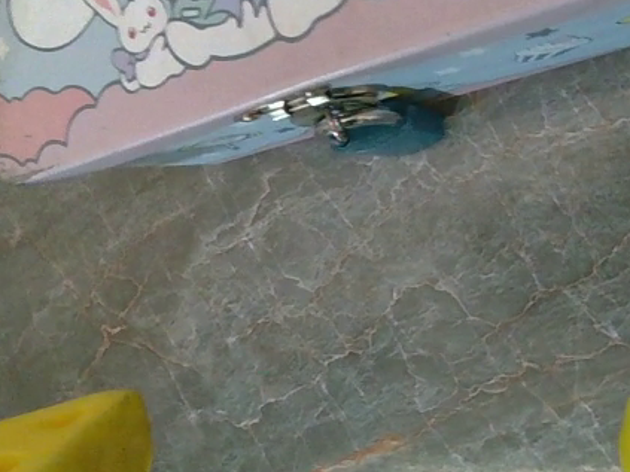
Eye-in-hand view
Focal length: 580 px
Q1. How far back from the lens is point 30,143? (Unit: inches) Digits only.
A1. 6

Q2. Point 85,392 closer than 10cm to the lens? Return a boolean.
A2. False

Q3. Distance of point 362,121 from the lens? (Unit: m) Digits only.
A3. 0.14

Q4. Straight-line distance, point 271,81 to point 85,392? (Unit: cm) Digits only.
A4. 21

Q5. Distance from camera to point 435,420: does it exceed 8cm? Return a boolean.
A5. True

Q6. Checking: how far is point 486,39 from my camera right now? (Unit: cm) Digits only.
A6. 9

